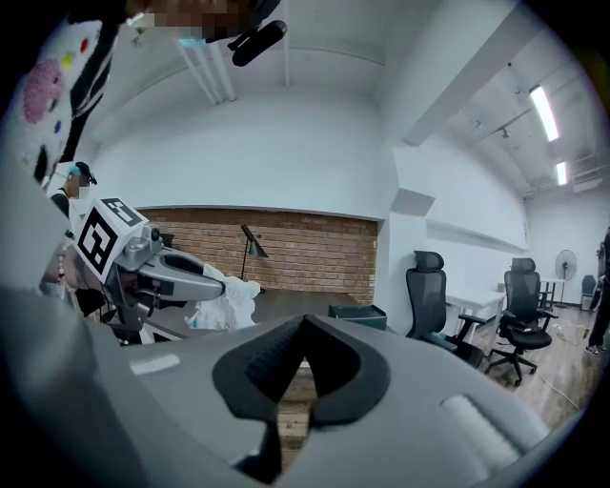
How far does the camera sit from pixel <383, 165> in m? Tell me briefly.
The range from the camera to pixel <383, 165> is 1.13 m.

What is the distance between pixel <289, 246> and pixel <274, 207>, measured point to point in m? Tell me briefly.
The distance of pixel <289, 246> from pixel <274, 207> is about 0.35 m.

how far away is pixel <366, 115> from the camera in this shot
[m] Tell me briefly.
The range from the camera to pixel <366, 115> is 1.24 m.

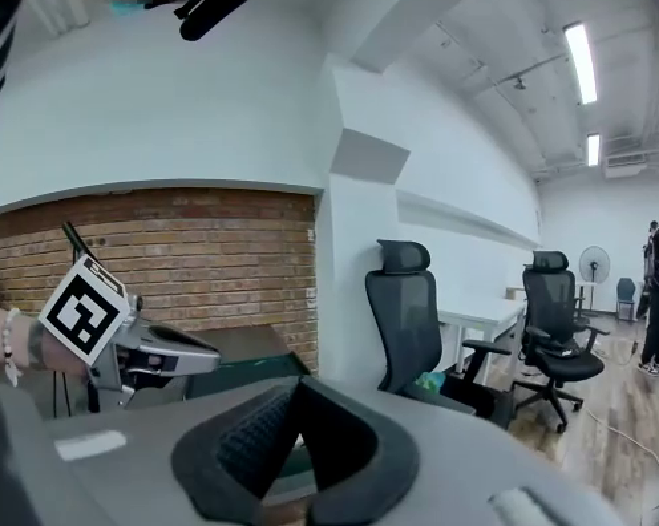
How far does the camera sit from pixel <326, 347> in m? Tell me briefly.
The range from the camera to pixel <326, 347> is 1.00 m.

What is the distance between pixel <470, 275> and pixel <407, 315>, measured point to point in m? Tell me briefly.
The distance of pixel <470, 275> from pixel <407, 315> is about 1.48 m.

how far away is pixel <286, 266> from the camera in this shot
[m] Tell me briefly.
The range from the camera to pixel <286, 266> is 1.01 m.

